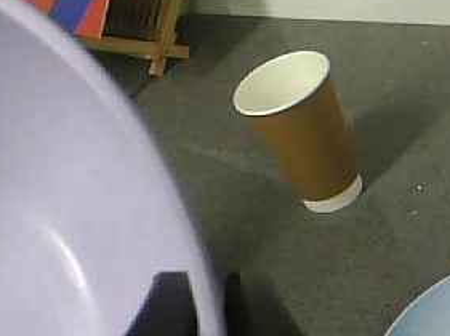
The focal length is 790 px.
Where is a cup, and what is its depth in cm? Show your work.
Pixel: (298, 72)
Edge pixels: (274, 59), (321, 212)
Apparent span = √((321 - 274)² + (212 - 59)²) = 160 px
True span ≈ 14.6 cm
Distance from the camera = focal length × true span / apparent span = 790 × 14.6 / 160 = 72.1 cm
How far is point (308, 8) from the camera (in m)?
1.045
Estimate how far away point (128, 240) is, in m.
0.146
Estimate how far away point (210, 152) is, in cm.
88.5
